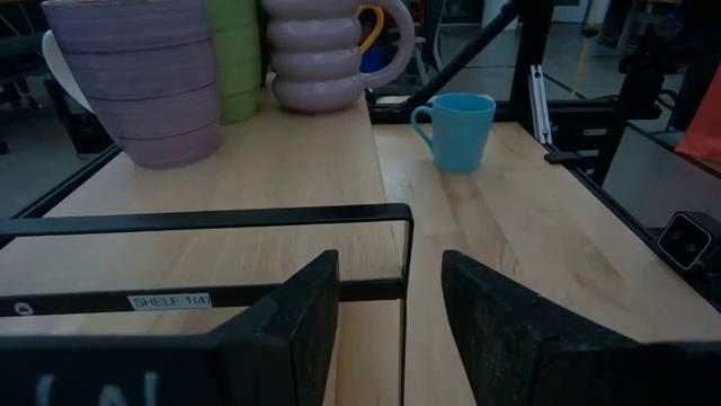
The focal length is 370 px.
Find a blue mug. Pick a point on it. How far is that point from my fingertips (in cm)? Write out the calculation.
Where the fingertips would meet: pixel (396, 270), depth ≈ 11.0 cm
Blue mug: pixel (457, 129), depth ≈ 50.5 cm
Ahead = object depth − fingertip depth = 50.5 − 11.0 = 39.5 cm
Right of the fingertips ≈ 12.1 cm
Down from the fingertips ≈ -12.7 cm
Straight-line distance = √(ahead² + right² + down²) = √(39.5² + 12.1² + (-12.7)²) = 43.2 cm
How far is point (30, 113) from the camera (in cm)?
344.8
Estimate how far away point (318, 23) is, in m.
0.300
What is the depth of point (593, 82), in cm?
331.0
